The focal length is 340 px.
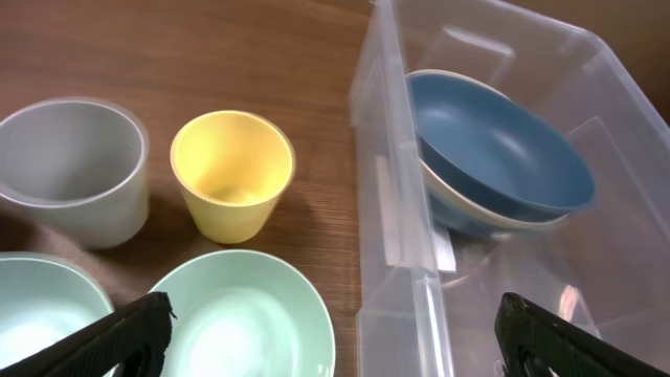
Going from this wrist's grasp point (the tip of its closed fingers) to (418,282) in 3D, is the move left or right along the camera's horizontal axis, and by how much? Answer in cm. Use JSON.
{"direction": "right", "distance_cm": 3.9}

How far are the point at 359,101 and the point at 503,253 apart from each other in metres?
0.219

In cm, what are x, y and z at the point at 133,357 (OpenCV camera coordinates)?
(-4.9, 4.1, 8.1)

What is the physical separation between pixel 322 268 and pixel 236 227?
0.085m

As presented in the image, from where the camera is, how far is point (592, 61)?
376mm

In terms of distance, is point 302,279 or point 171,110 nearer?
point 302,279

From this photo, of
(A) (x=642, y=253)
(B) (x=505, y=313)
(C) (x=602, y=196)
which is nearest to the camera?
(B) (x=505, y=313)

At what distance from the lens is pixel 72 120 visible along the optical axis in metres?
0.214

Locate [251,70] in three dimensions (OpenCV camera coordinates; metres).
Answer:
(-0.098, -0.138, 0.393)

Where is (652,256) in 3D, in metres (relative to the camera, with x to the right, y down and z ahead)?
(0.282, 0.059, 0.300)

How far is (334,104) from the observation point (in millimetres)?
401

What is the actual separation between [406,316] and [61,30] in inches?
16.87

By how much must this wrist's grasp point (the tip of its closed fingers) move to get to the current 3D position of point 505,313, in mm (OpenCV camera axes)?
(47, 0, -4)

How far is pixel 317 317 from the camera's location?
227mm

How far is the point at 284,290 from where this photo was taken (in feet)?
0.798

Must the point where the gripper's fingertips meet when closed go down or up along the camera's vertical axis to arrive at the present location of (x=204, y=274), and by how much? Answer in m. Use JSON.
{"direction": "down", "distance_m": 0.023}

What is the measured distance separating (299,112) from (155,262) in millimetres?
211

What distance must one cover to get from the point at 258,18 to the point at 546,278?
464mm

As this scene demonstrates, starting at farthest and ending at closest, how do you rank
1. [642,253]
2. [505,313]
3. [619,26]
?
1. [619,26]
2. [642,253]
3. [505,313]

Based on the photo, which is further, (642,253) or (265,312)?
(642,253)

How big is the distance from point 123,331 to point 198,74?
0.345m

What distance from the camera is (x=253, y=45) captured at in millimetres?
418

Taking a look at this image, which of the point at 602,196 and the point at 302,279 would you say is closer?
the point at 302,279

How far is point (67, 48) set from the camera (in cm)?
33.6

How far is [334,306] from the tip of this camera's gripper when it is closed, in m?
0.186

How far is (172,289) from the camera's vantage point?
0.211 metres

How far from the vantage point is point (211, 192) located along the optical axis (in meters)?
0.288
